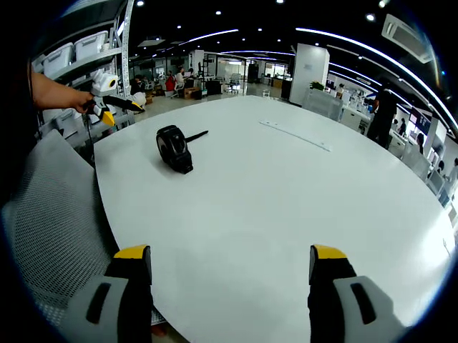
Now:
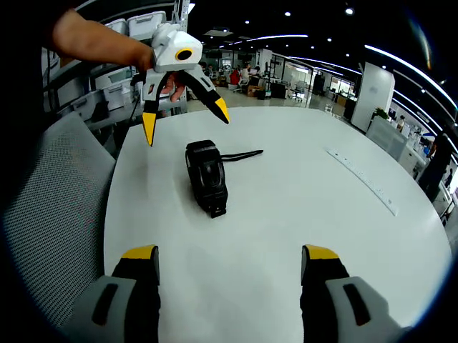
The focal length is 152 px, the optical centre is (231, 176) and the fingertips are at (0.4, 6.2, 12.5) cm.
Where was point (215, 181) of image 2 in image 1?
[181, 146]
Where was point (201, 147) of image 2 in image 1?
[168, 129]
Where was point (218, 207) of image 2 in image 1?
[187, 165]
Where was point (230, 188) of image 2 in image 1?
[192, 154]
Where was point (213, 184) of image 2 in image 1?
[181, 149]
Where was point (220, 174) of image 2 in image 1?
[184, 143]
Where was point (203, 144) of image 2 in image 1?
[169, 127]
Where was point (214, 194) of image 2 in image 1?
[183, 155]
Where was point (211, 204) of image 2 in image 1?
[182, 164]
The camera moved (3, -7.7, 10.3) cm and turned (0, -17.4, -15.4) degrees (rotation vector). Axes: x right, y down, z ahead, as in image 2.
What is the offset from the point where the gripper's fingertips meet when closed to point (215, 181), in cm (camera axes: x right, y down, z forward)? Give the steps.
In image 1: (181, 146)
Lens distortion: too large to triangulate
Depth by eye ≈ 19.4 cm
Right of the camera ≈ -2.2 cm
Down from the camera ≈ 0.6 cm
From the fingertips = (right, down, depth) - fingertips = (-2.2, 0.6, 19.4) - (0.4, 6.2, 12.5) = (-2.6, -5.6, 6.9) cm
Would closing now pinch that exact spot? no
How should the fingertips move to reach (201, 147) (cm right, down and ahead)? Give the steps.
In image 1: (168, 129)
Lens distortion: too large to triangulate
Depth by eye ≈ 19.7 cm
Right of the camera ≈ -4.1 cm
Down from the camera ≈ -3.9 cm
From the fingertips = (right, down, depth) - fingertips = (-4.1, -3.9, 19.7) - (0.4, 6.2, 12.5) = (-4.5, -10.1, 7.2) cm
Would closing now pinch that exact spot? no
